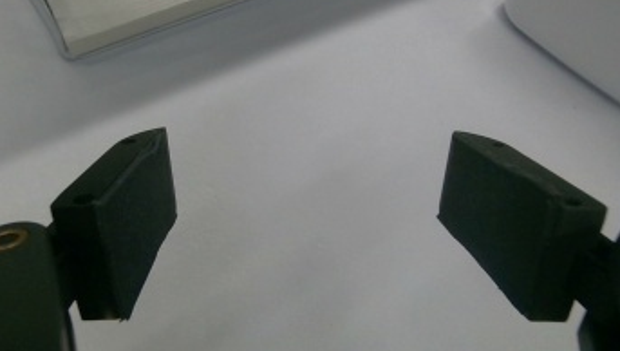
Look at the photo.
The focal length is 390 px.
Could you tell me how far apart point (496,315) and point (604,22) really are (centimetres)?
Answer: around 16 cm
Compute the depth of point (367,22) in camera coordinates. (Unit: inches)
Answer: around 10 in
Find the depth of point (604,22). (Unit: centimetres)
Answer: around 21 cm
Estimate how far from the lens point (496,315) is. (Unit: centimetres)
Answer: around 17 cm
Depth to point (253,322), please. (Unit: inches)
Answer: around 6 in
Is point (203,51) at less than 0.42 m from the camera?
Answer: yes
